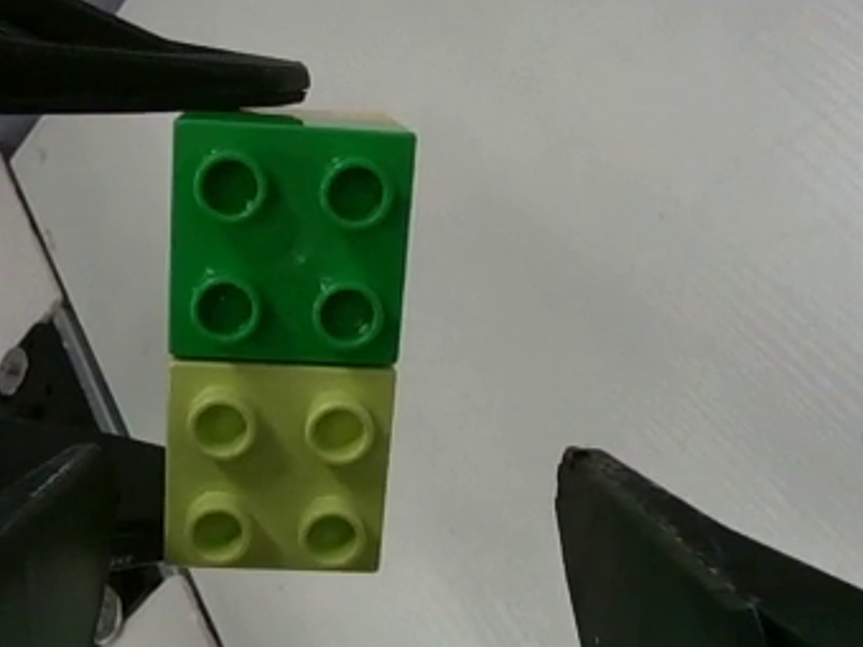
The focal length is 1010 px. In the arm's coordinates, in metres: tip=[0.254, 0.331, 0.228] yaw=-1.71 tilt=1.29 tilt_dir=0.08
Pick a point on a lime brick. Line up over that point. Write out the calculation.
Lime brick: pixel (276, 447)
Where the gripper would land: (332, 467)
Gap right in the picture ≈ 0.000 m
Gap up in the picture ≈ 0.000 m
Picture right, in the arm's axes = (cos(yaw), sin(yaw)) = (cos(-1.71), sin(-1.71)) = (-0.139, -0.990)
Picture up, in the arm's axes = (-sin(yaw), cos(yaw)) = (0.990, -0.139)
Move = gap right * picture right + gap up * picture up = 0.000 * (-0.139, -0.990) + 0.000 * (0.990, -0.139) = (0.000, 0.000) m
New position = tip + move = (0.254, 0.331) + (0.000, 0.000) = (0.254, 0.331) m
Length of the move = sqrt(0.000^2 + 0.000^2) = 0.000 m
Already lined up (within 0.02 m)? 0.000 < 0.02, so yes
